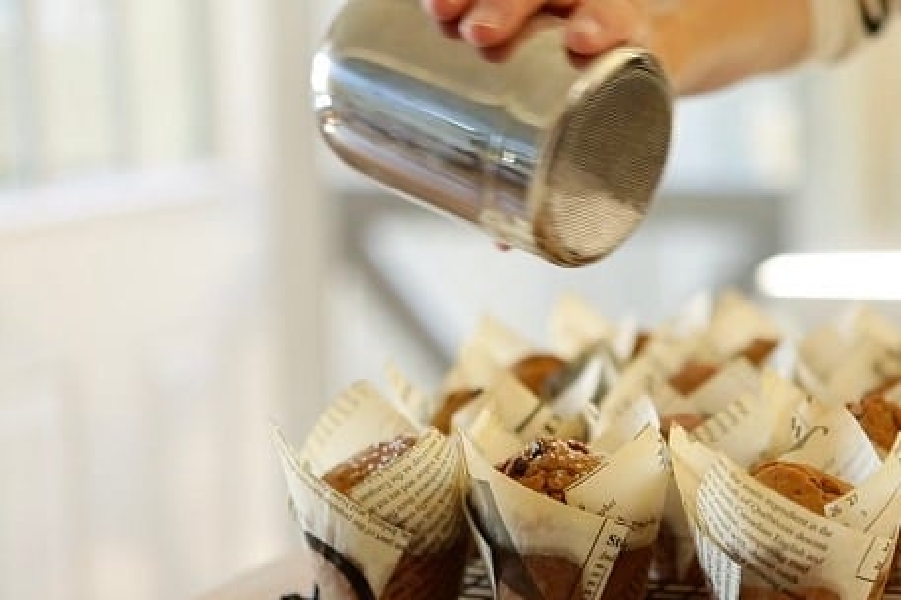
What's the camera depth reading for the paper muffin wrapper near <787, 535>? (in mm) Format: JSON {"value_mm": 967}
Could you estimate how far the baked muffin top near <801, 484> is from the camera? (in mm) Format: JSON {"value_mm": 992}
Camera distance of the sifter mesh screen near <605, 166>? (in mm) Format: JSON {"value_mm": 1008}
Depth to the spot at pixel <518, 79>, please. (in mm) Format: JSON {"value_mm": 990}
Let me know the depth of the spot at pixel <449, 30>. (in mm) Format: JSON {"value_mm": 1014}
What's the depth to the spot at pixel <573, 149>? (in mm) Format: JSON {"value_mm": 987}
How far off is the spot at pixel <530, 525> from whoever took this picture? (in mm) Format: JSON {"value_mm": 998}
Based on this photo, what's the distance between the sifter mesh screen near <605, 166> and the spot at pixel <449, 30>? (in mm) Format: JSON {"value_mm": 68}
